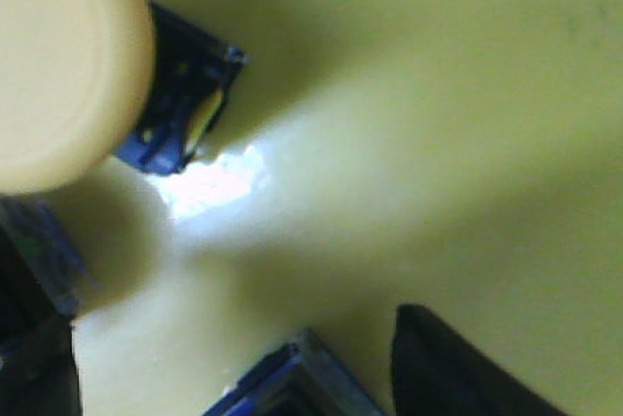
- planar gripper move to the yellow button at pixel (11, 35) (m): 0.031 left, then 0.056 up
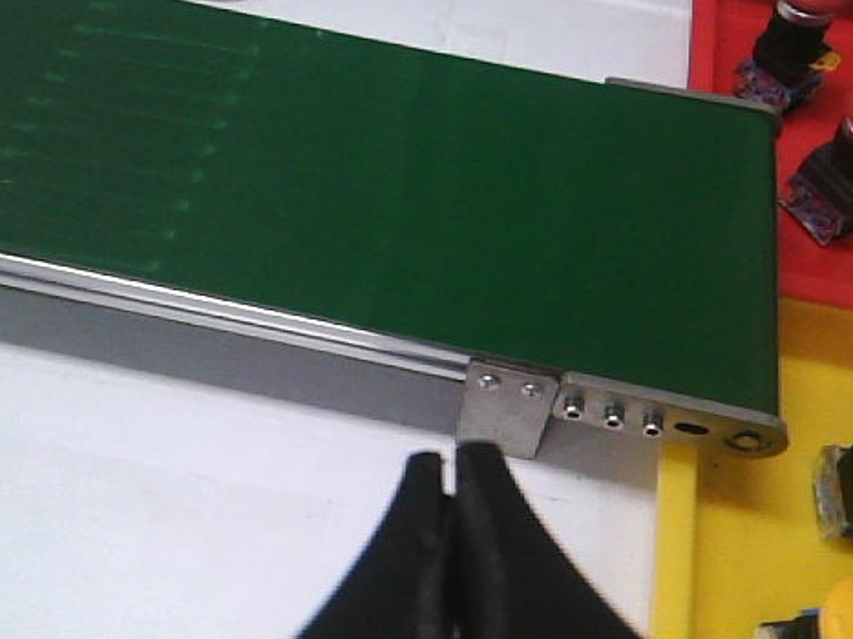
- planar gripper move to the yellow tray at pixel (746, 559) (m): 0.114 right, then 0.155 down
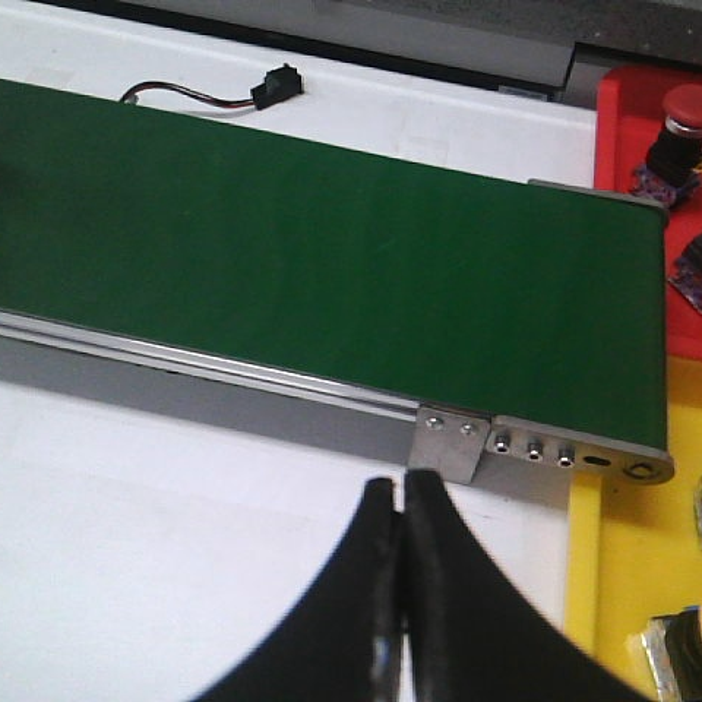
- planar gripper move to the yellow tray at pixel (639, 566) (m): 0.115 right, then 0.156 down
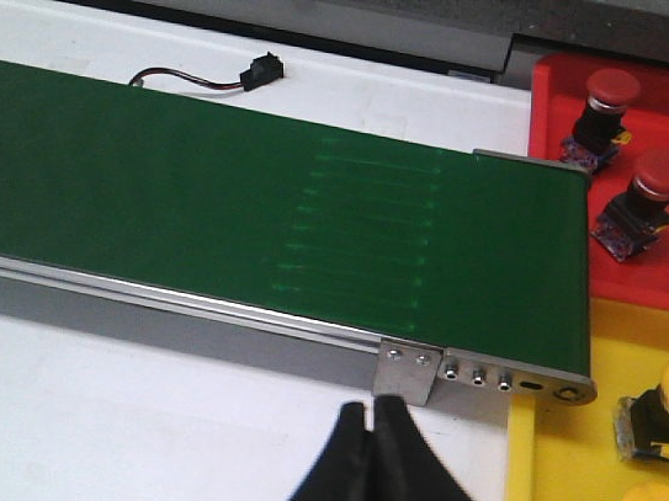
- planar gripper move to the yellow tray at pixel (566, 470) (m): 0.112 right, then 0.154 down
